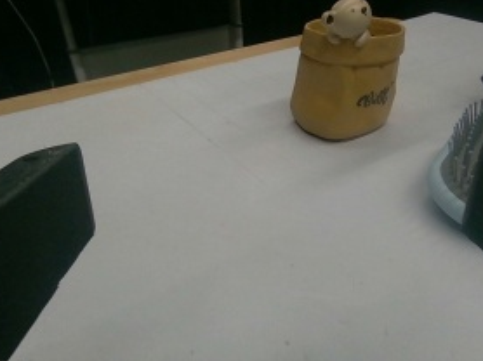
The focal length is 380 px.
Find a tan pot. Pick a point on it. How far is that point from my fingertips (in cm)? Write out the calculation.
Where the fingertips would meet: pixel (276, 165), depth: about 10.8 cm
Tan pot: pixel (344, 91), depth: about 27.1 cm
Forward = object depth - fingertip depth = 27.1 - 10.8 = 16.3 cm
Right of the fingertips: about 5.6 cm
Down from the fingertips: about -6.0 cm
Total distance = sqrt(forward^2 + right^2 + down^2) = sqrt(16.3^2 + 5.6^2 + (-6.0)^2) = 18.2 cm
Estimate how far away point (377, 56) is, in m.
0.264
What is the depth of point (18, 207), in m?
0.063
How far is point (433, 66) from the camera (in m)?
0.433
